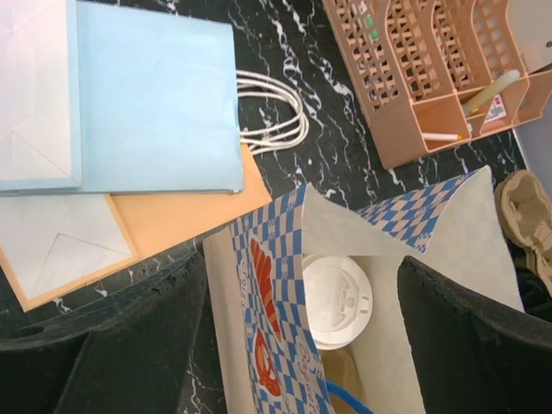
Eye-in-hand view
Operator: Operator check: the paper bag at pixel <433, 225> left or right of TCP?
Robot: Right
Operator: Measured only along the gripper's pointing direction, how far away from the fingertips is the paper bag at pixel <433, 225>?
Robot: About 1.9 inches
